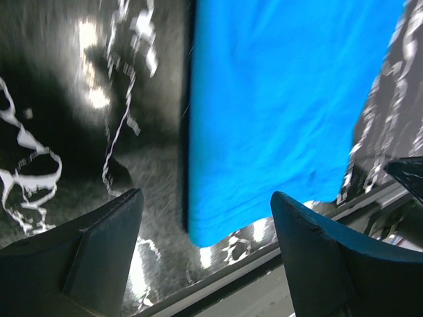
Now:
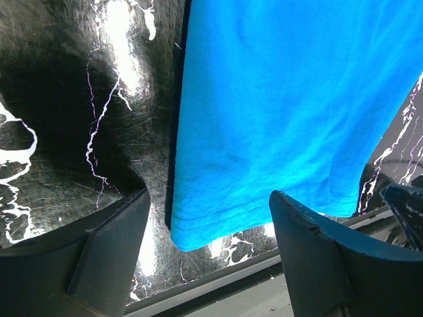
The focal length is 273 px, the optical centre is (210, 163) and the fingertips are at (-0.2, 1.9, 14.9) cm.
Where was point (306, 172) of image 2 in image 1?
[296, 167]
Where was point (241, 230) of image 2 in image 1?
[246, 225]
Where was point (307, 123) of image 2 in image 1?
[292, 126]
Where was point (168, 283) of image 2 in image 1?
[177, 286]
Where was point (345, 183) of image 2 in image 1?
[330, 172]
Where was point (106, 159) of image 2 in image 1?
[119, 178]
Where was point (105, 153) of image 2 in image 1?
[118, 173]
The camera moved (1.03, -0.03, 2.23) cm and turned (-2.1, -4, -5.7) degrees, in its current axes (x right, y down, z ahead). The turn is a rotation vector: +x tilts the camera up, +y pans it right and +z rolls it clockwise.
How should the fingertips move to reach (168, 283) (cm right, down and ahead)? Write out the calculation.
In image 1: (177, 286)
Lens distortion: small
With the camera's turn undone = (177, 286) rotated by (2.1, 4, 5.7) degrees = (185, 270)
Shift in x = 185 - 168 = 17 px
Pixels from centre = 185 - 210 = -25 px
Depth = (focal length * move right - pixels from centre * move ahead) / shift = (273 * 1.03 - (-25) * 2.23) / 17 = (281.19 - (-55.75)) / 17 = 336.94 / 17 = 19.8 cm
Right of the camera = (x - centre x) * depth / focal length = (168 - 210) * 19.8 / 273 = -3.0 cm
Down from the camera = (y - centre y) * depth / focal length = (283 - 163) * 19.8 / 273 = 8.7 cm
From the fingertips = (right, down, depth) - fingertips = (-3.0, 8.7, 19.8) - (-0.2, 1.9, 14.9) = (-2.8, 6.8, 4.9) cm
If I closed now, would that point be between the fingertips? no
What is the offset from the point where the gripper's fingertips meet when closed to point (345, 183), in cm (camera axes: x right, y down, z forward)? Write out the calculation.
In image 1: (330, 172)
Lens distortion: small
With the camera's turn undone = (330, 172) rotated by (2.1, 4, 5.7) degrees = (352, 175)
Shift in y = 175 - 183 = -8 px, too small to triangulate
Depth ≈ 22.0 cm
Right of the camera = (x - centre x) * depth / focal length = (345 - 210) * 22.0 / 273 = 10.9 cm
Down from the camera = (y - centre y) * depth / focal length = (183 - 163) * 22.0 / 273 = 1.6 cm
From the fingertips = (right, down, depth) - fingertips = (10.9, 1.6, 22.0) - (-0.2, 1.9, 14.9) = (11.1, -0.3, 7.1) cm
If I closed now, would that point be between the fingertips? no
